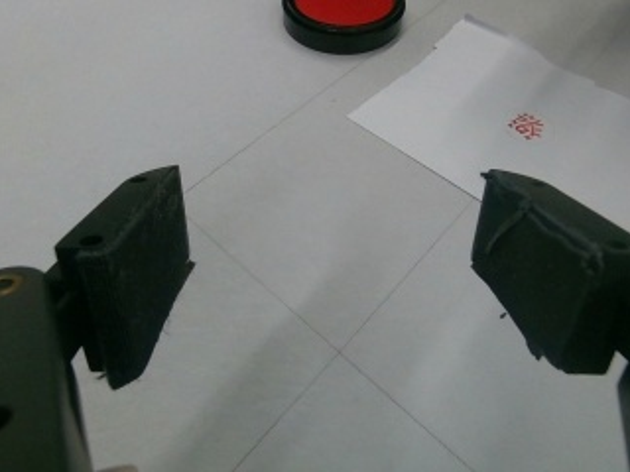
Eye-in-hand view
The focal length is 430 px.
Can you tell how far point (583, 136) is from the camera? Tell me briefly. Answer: The depth of point (583, 136) is 8.0 in.
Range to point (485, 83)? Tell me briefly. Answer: In this image, the depth of point (485, 83) is roughly 8.7 in.
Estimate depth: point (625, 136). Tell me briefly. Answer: The z-distance from the camera to point (625, 136) is 8.0 in.
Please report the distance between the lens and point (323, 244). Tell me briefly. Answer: The z-distance from the camera to point (323, 244) is 6.7 in.
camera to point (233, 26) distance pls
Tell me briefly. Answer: From where the picture was taken, point (233, 26) is about 9.6 in away.
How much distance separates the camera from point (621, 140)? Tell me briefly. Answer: In this image, the depth of point (621, 140) is roughly 7.9 in.
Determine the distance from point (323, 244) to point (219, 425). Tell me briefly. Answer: Point (219, 425) lies at a distance from point (323, 244) of about 2.9 in.
